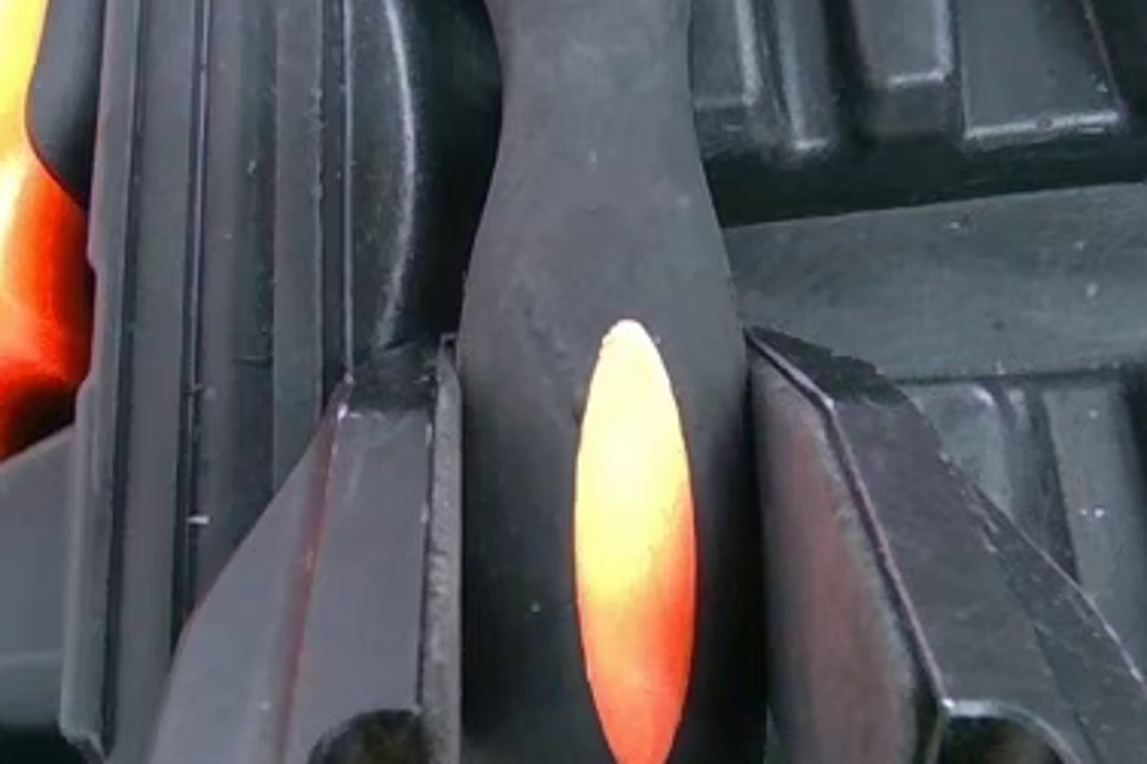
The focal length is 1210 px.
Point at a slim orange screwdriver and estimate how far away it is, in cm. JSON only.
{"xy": [610, 491], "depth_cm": 7.8}
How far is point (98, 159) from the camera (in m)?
0.11
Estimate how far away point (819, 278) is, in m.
0.11
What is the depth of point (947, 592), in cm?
6.3
